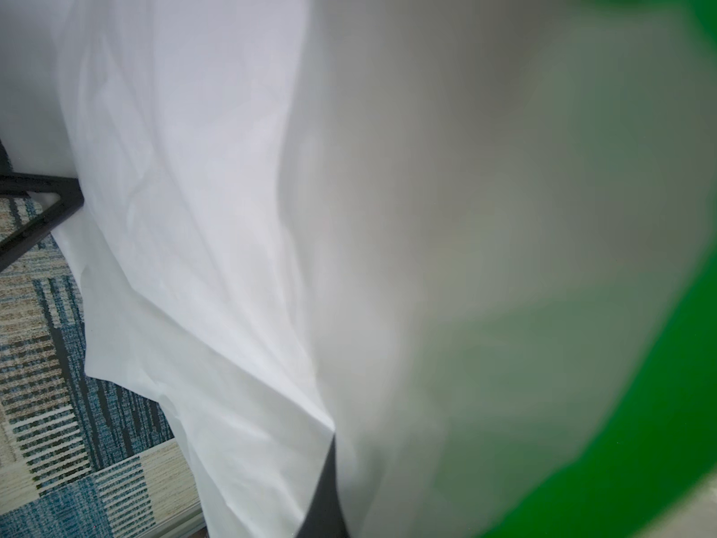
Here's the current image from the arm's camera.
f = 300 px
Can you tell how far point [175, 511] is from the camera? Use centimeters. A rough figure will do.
Its depth is about 61 centimeters.
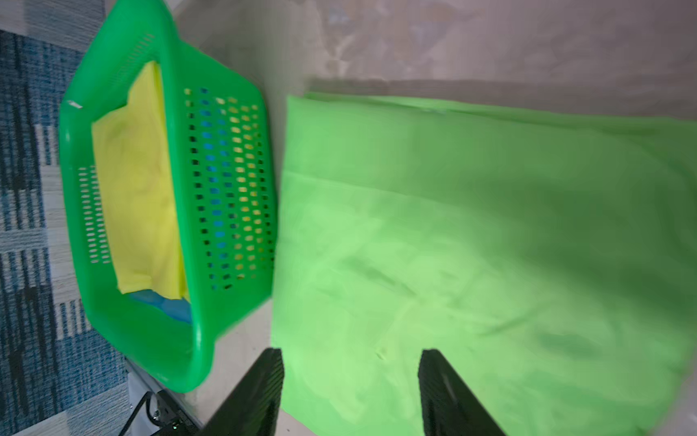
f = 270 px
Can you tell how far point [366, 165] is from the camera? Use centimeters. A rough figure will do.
Its depth is about 17 centimeters.
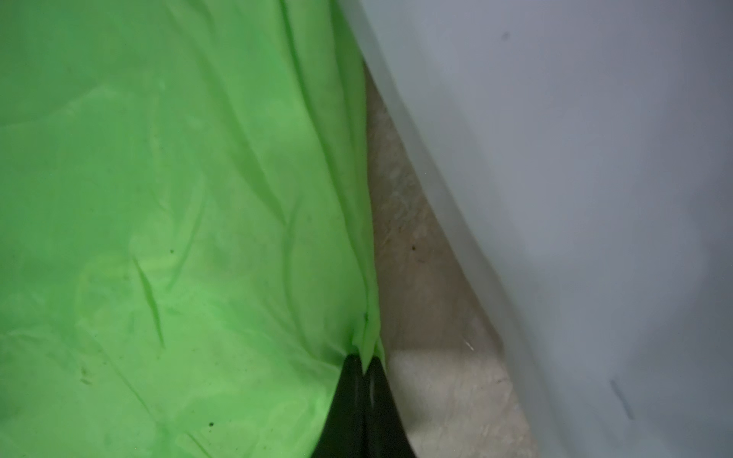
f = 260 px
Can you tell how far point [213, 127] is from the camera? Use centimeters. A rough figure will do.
Its depth is about 8 centimeters.
